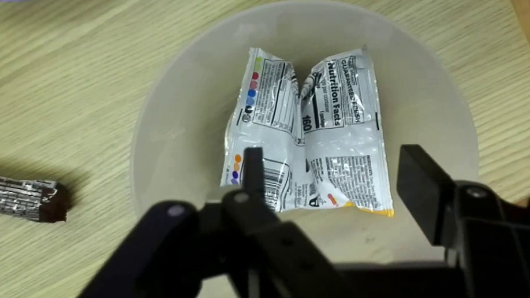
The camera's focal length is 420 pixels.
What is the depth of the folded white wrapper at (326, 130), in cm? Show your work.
True size ≈ 10.7 cm
Edges: (228, 127), (382, 132)
Size in the image = √((382 - 228)² + (132 - 127)²) = 154 px
Distance from the camera = focal length · true size / size in the image = 420 · 10.7 / 154 = 29.2 cm
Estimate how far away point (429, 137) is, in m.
0.268
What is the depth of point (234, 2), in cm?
31.0
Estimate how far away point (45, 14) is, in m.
0.311
